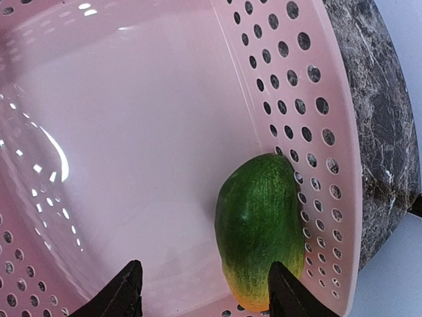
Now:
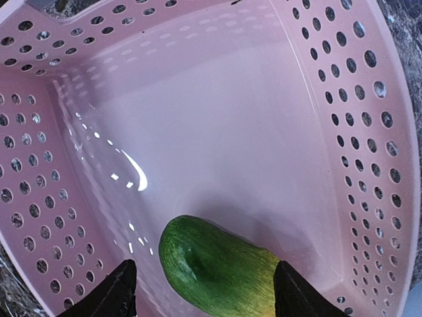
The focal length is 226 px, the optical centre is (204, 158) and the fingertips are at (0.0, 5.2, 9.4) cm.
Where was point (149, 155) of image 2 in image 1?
[67, 132]
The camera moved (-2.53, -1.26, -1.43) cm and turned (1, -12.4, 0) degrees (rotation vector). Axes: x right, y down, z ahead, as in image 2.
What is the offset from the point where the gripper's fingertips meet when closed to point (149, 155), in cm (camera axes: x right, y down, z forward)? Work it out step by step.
Match in image 1: (67, 132)
Lens distortion: too large to triangulate
Depth ≈ 15.4 cm
Right of the camera ≈ -3.9 cm
Down from the camera ≈ -0.2 cm
From the fingertips = (right, down, depth) − fingertips = (-3.9, -0.2, 15.4) − (0.0, 5.2, 9.4) = (-3.9, -5.4, 6.0) cm
Between the fingers? no
